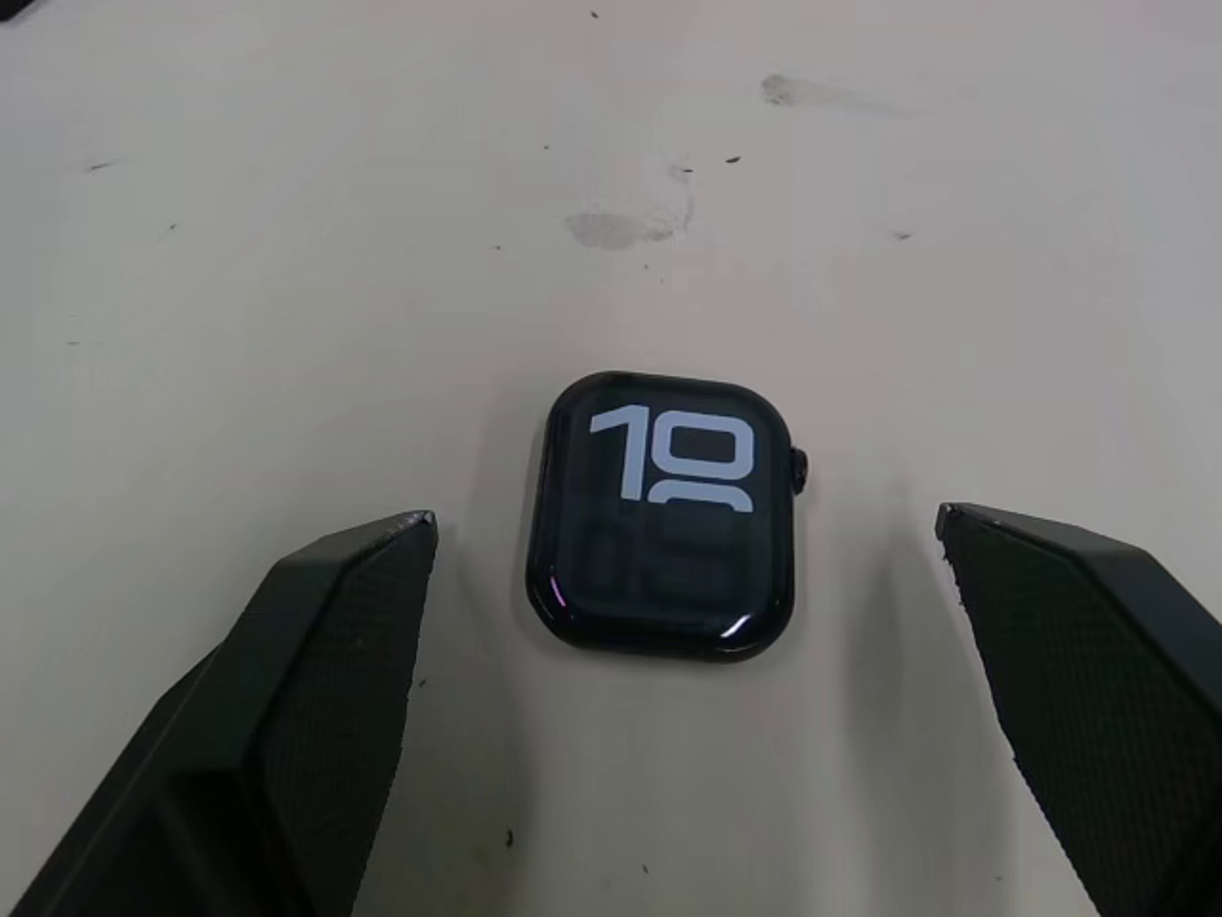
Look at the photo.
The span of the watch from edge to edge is 36 millimetres.
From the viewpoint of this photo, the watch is 101 millimetres away.
